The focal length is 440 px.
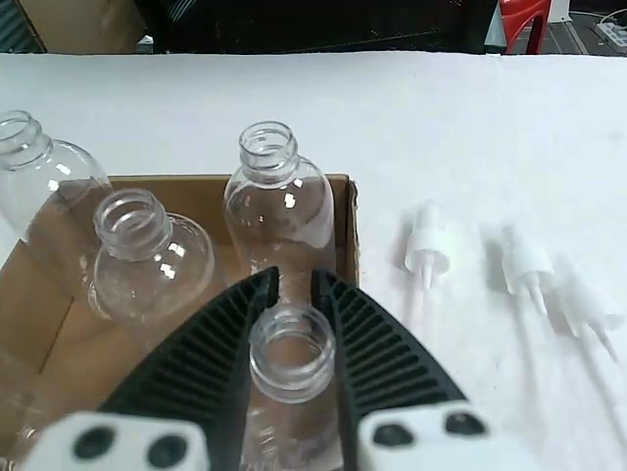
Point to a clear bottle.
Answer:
(291, 356)

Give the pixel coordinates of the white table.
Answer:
[490, 118]

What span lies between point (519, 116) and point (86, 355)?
1.120ft

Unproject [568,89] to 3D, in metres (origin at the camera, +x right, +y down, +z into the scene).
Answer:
(0.205, -0.121, 0.368)

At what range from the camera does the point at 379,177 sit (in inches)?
12.24

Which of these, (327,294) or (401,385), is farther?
(327,294)

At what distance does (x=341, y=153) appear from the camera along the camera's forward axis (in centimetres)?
33.3

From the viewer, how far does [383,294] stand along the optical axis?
0.805 ft

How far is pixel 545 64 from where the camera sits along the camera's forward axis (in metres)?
0.394

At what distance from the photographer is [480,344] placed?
0.226 metres

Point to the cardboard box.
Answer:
(343, 229)

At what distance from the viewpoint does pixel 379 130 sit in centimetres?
35.0

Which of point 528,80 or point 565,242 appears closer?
point 565,242

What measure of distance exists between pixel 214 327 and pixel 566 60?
41.9 centimetres

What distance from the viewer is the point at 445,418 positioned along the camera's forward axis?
3.03 inches

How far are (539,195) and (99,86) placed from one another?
395 mm

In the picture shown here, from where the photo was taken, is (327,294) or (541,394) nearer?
(327,294)

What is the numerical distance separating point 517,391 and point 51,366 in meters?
0.236

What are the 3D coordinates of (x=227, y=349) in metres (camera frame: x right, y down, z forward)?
(-0.022, 0.026, 0.101)

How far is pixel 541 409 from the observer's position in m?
0.205
